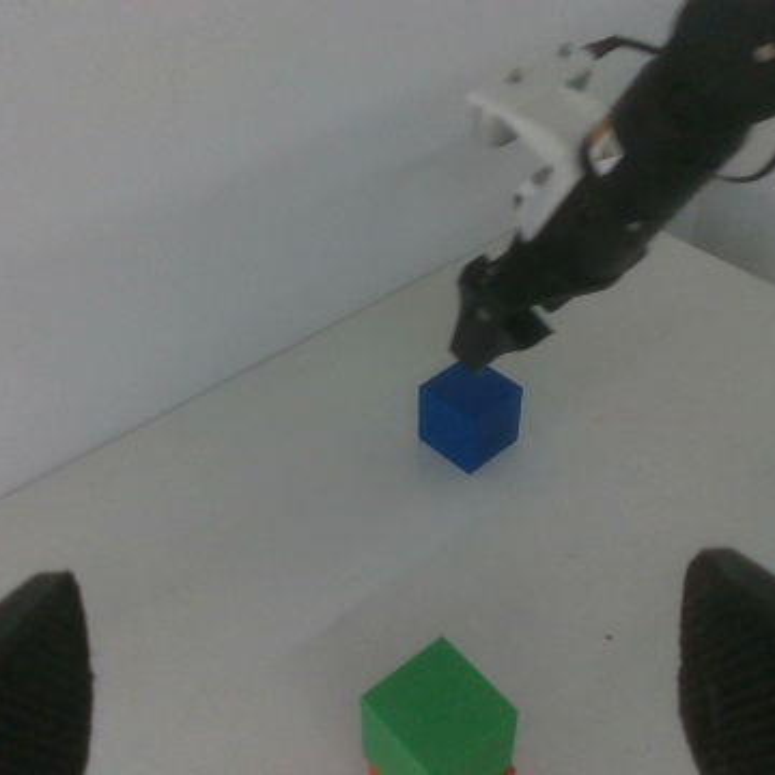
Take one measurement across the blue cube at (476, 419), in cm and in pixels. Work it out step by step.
Physical span ≈ 6.9 cm
Endpoints: (420, 414), (518, 424)
Span in the image = sqrt((518 - 420)^2 + (424 - 414)^2) = 99 px
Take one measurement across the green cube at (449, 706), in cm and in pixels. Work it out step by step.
Physical span ≈ 6.7 cm
Endpoints: (362, 706), (513, 706)
Span in the image = 513 - 362 = 151 px
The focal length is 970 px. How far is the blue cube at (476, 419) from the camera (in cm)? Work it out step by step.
Distance = focal length * physical span / span in the image = 970 * 6.9 / 99 = 67.6 cm
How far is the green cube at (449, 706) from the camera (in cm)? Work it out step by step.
Distance = focal length * physical span / span in the image = 970 * 6.7 / 151 = 43.0 cm
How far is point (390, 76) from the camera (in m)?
0.69
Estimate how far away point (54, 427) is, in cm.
66.7
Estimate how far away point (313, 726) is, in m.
0.55
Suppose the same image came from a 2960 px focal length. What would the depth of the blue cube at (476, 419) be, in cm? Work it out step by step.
Distance = focal length * physical span / span in the image = 2960 * 6.9 / 99 = 206.3 cm
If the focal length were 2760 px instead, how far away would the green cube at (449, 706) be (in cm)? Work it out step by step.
Distance = focal length * physical span / span in the image = 2760 * 6.7 / 151 = 122.5 cm
